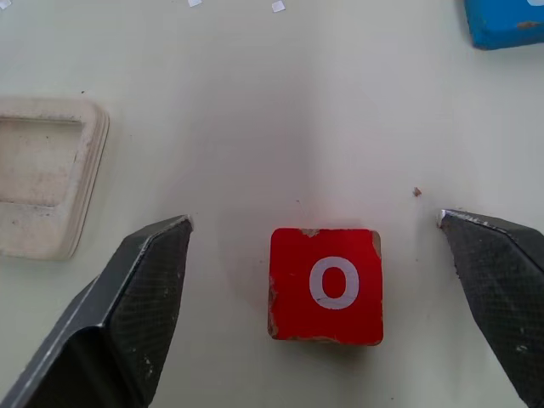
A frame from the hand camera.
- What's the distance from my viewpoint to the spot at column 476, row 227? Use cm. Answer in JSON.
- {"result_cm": 8.1}
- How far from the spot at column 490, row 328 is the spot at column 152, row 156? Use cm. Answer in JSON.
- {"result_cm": 11.4}
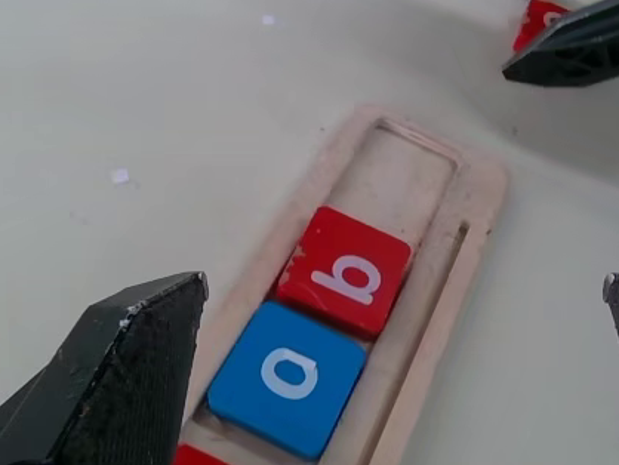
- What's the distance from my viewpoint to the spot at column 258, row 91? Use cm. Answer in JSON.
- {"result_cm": 21.4}
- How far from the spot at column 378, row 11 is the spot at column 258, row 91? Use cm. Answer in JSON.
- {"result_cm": 7.3}
